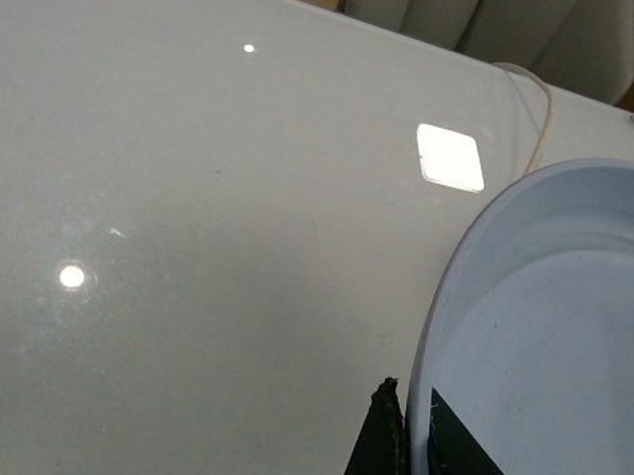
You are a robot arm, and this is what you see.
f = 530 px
**Question:** Which is the far one, the point at (x=520, y=394) or the point at (x=526, y=92)? Answer in a sentence.
**Answer:** The point at (x=526, y=92) is further.

**Question:** So how far is the point at (x=37, y=288) from the point at (x=526, y=92)? Tell me briefly.
**Answer:** Straight line: 603 millimeters.

**Question:** Estimate the true distance between the point at (x=332, y=97) and the point at (x=232, y=280). Answer in a sentence.
**Answer:** It's about 245 millimeters.

**Question:** The point at (x=562, y=3) is how far from the point at (x=520, y=394)? Tell me briefly.
**Answer:** Just about 835 millimeters.

**Question:** How much greater is the camera distance to the point at (x=562, y=3) than to the point at (x=332, y=97)? Answer in a sentence.
**Answer:** The point at (x=562, y=3) is 244 millimeters farther back.

**Question:** How much distance separates the camera from the point at (x=232, y=280)? Answer in a sentence.
**Answer:** It's roughly 391 millimeters from the lens.

**Question:** Along the viewing direction, how far away is the point at (x=37, y=288)? Tell me briefly.
**Answer:** Roughly 341 millimeters from the viewpoint.

